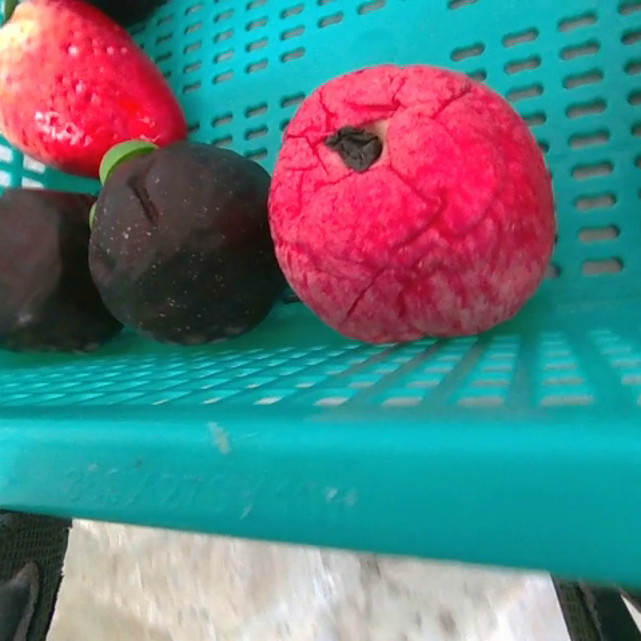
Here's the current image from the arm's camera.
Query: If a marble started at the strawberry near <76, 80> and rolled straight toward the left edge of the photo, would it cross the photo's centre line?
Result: no
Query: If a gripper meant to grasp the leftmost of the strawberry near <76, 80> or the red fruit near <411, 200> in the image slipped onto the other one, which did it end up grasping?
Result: the red fruit
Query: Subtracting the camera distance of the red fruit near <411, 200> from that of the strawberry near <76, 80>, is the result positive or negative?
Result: positive
